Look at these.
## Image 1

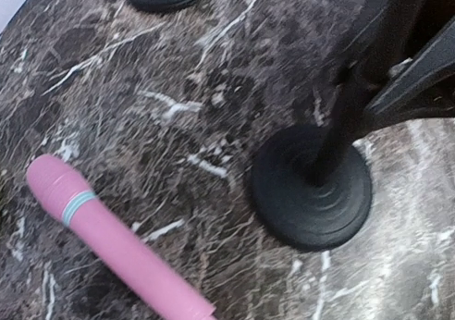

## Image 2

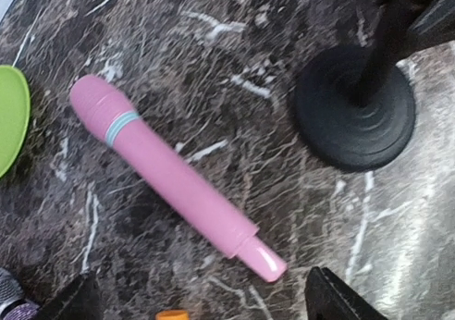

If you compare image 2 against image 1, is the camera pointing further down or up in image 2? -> down
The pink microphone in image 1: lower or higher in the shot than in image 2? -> lower
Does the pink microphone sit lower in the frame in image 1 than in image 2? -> yes
